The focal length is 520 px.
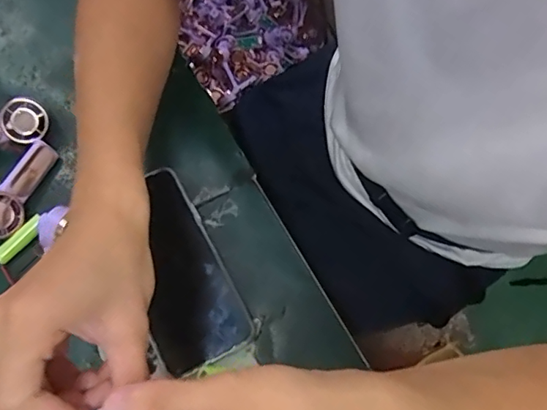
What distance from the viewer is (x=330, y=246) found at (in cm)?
60.9

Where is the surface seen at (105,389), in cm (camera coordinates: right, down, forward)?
(-8.9, 9.7, 27.0)

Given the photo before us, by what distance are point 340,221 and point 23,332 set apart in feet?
1.42

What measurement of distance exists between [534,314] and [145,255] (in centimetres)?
103.4

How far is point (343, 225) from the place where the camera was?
61.3 cm

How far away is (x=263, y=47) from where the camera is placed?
1107mm

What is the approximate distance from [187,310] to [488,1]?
0.30 meters

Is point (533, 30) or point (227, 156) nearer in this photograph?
point (533, 30)

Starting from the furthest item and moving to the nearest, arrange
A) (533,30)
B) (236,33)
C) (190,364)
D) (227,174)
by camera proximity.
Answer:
(236,33)
(227,174)
(190,364)
(533,30)

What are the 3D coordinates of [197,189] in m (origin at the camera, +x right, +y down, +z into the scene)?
(-0.068, -0.014, 0.457)

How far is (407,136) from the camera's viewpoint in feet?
1.33

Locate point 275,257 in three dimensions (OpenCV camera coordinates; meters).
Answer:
(0.002, 0.046, 0.451)

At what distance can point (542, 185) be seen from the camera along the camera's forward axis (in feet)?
0.96

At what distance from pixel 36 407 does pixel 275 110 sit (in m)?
0.45

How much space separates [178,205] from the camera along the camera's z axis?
453 mm

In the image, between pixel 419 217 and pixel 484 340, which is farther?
pixel 484 340

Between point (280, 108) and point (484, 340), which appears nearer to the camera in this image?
point (280, 108)

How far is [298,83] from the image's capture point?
0.62m

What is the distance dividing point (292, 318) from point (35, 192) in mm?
249

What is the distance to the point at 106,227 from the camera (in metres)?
0.28

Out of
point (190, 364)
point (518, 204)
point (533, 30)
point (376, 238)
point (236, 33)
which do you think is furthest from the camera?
point (236, 33)

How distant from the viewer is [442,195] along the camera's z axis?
1.320 feet

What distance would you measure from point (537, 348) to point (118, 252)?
0.27 metres
